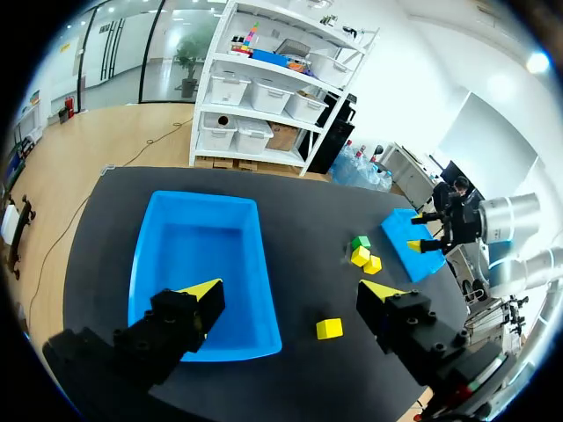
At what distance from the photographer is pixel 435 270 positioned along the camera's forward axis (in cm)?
38.2

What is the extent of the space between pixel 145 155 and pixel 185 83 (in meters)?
1.641

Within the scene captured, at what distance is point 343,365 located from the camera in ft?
0.733

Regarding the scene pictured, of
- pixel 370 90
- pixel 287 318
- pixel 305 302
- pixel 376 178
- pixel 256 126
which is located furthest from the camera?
pixel 370 90

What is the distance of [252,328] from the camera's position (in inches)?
8.83

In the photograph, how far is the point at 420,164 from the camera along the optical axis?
241.2 centimetres

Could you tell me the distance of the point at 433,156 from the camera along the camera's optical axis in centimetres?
300.4

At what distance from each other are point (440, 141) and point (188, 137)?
4.581 m

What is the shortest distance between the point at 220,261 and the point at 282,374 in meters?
0.200

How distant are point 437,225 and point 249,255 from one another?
2.192 m

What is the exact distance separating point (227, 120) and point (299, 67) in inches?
28.44

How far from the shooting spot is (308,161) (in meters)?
1.796

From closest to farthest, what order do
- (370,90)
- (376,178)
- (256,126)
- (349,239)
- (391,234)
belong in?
1. (349,239)
2. (391,234)
3. (256,126)
4. (376,178)
5. (370,90)

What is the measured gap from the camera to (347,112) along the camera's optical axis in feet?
5.211

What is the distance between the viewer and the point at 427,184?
2473 millimetres

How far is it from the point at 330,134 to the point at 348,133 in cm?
22.5

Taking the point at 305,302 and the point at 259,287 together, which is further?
the point at 305,302

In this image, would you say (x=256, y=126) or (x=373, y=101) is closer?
(x=256, y=126)

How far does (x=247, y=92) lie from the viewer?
1304 mm

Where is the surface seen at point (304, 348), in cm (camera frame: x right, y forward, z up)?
(2.3, 23.0, -20.5)

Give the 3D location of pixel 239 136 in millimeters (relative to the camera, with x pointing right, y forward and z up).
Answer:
(-410, 1379, 639)

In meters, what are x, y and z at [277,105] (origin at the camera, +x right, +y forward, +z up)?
(-0.098, 1.268, 0.861)

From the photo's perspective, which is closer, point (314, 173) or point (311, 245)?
point (311, 245)
